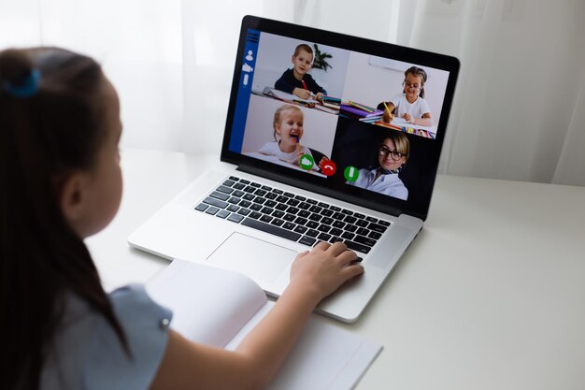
how far apart the laptop keyboard at pixel 291,215 and the black keyboard key at pixel 271,229
5 centimetres
I'm wondering how far the laptop screen bezel at pixel 353,47 is from the silver laptop at pixel 313,159.
18 centimetres
How far into the scene is the laptop hinge, counting from the camera?
177 centimetres
I want to know how far the silver laptop is from the camera.
176 centimetres
Looking at this photo, what's the depth of the black keyboard key at pixel 271,229?
168 centimetres
